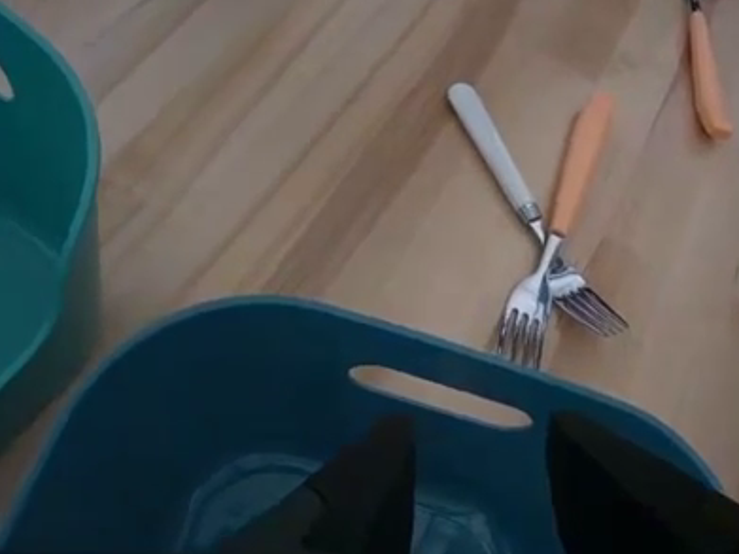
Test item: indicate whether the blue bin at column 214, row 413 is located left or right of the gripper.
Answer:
Left.
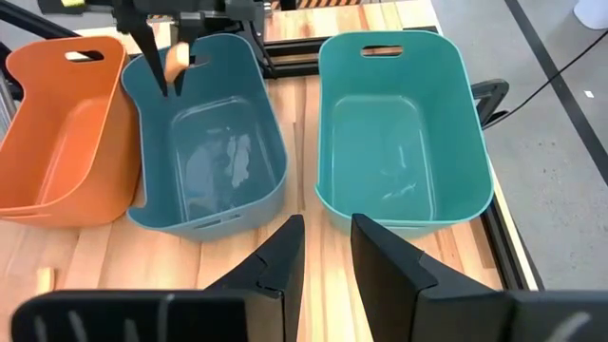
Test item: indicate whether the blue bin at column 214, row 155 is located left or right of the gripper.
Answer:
Left.
